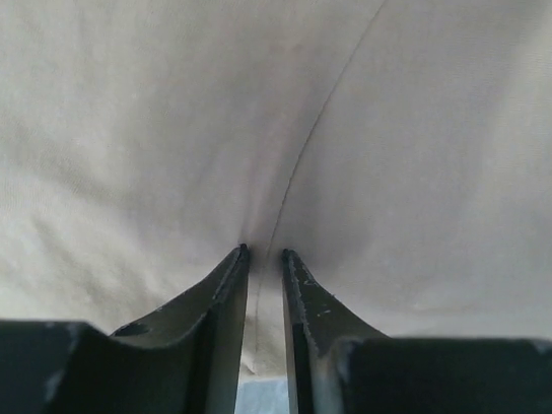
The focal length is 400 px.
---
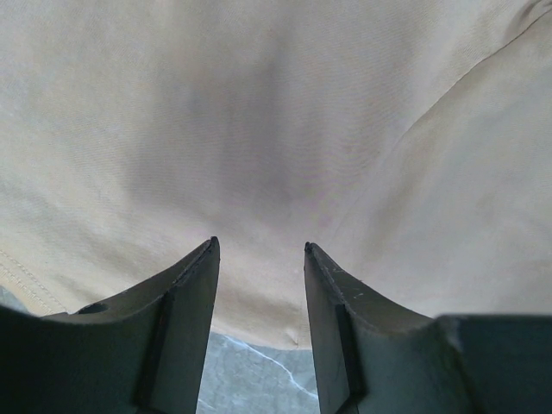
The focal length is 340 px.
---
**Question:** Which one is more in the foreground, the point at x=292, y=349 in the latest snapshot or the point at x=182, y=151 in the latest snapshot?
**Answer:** the point at x=182, y=151 in the latest snapshot

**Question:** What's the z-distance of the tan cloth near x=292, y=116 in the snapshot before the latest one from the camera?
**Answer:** 12.8 centimetres

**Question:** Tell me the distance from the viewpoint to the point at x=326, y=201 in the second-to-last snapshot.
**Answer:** 13.9 centimetres

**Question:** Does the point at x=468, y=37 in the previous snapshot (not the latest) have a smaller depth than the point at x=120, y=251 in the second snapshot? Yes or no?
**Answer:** yes

